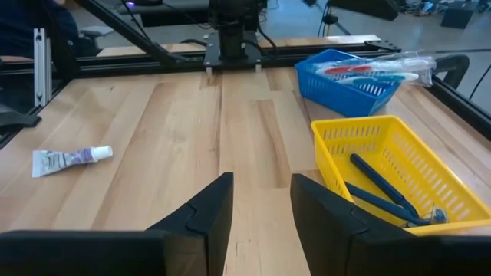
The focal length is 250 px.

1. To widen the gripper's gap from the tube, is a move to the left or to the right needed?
right
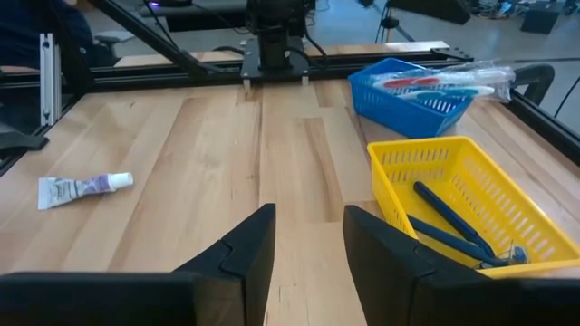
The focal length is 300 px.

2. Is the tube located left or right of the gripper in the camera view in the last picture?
left
